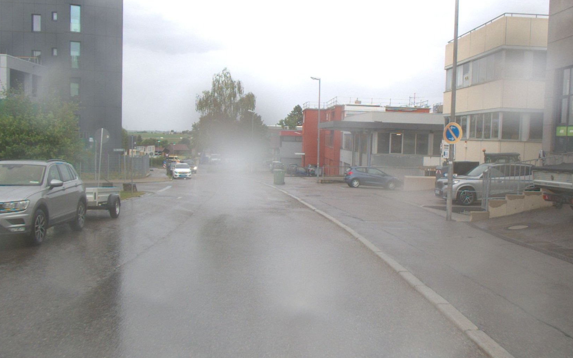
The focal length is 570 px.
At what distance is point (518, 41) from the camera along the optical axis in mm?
30547

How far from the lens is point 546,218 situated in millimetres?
14153

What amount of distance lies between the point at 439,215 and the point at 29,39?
206 feet

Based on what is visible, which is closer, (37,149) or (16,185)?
(16,185)

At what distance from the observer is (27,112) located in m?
22.7

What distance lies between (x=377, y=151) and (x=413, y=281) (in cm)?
4639

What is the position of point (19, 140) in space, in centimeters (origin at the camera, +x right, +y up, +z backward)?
(-896, 124, -1928)

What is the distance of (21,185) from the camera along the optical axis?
10.8 metres

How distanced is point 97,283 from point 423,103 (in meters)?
71.1

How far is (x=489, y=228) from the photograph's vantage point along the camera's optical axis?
15607 millimetres

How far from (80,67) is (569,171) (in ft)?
210

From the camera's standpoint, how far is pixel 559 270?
8368mm

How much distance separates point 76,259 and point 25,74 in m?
59.4

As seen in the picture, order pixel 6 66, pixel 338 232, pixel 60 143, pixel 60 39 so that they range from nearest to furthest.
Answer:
pixel 338 232 < pixel 60 143 < pixel 6 66 < pixel 60 39

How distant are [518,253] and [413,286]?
3.51 metres

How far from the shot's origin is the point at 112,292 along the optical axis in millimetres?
7050

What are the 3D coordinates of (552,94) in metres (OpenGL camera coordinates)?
(12.04, 3.65, -25.18)

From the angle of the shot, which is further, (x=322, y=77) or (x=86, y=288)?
(x=322, y=77)

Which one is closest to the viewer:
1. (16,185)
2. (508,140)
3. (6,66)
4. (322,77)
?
(16,185)

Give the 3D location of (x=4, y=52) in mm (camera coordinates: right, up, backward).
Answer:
(-33108, 14174, -67236)

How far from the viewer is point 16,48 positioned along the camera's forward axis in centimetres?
6676

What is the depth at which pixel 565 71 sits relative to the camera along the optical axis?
2504 cm

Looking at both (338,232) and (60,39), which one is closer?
(338,232)
